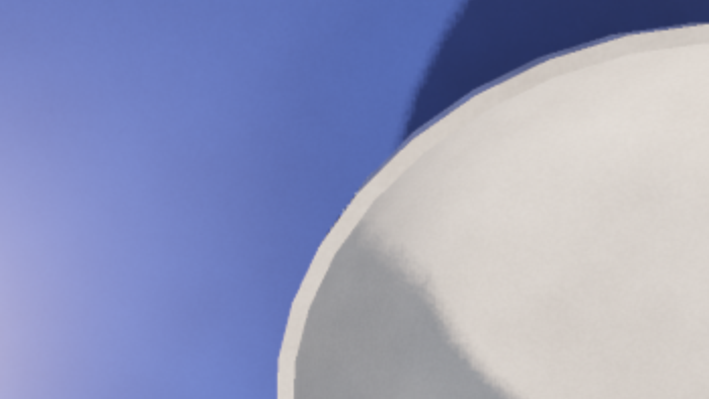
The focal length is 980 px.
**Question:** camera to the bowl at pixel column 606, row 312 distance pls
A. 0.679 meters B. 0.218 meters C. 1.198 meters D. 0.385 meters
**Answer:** B. 0.218 meters

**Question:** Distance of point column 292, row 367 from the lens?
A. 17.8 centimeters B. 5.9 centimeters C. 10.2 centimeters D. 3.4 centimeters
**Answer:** A. 17.8 centimeters

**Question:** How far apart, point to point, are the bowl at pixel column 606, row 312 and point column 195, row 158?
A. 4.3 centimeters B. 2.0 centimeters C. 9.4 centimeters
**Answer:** C. 9.4 centimeters

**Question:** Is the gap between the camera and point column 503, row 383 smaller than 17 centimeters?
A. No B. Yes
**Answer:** A. No

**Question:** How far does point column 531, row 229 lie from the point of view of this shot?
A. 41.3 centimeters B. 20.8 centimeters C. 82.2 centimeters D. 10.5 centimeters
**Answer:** B. 20.8 centimeters

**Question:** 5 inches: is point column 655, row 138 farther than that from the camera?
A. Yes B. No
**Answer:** A. Yes

